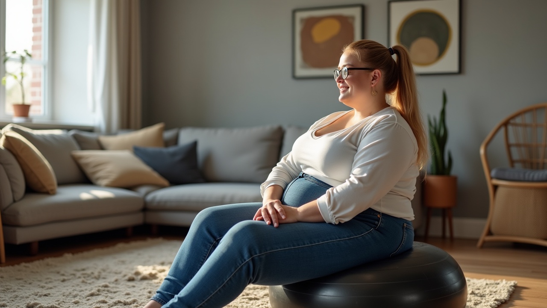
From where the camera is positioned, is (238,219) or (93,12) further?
(93,12)

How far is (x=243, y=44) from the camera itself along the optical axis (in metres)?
4.83

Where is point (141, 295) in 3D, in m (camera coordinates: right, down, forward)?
(-0.58, 0.62, 2.33)

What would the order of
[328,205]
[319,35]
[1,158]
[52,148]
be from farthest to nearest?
[319,35] → [52,148] → [1,158] → [328,205]

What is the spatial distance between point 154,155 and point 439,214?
2310 mm

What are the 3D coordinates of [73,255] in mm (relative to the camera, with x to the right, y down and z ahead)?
(-1187, 602, 3156)

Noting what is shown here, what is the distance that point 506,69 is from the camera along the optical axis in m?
4.01

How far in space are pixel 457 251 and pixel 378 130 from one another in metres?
2.23

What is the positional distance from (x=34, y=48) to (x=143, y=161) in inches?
61.1

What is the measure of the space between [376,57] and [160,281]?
1540 millimetres

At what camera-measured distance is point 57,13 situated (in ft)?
15.8

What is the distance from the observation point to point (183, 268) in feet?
5.32

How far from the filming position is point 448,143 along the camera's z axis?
4.17m

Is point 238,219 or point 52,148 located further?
point 52,148

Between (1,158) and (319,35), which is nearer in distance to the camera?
(1,158)

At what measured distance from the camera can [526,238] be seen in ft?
11.8

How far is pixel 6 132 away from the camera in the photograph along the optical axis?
3240mm

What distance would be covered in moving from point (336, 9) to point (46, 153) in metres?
2.53

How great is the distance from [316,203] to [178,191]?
2.27 m

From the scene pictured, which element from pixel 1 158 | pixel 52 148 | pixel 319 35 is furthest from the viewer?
pixel 319 35

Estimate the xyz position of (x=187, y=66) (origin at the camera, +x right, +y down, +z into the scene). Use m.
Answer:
(-0.82, -0.83, 5.06)

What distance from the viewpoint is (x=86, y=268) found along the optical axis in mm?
2828

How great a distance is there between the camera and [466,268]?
305 centimetres
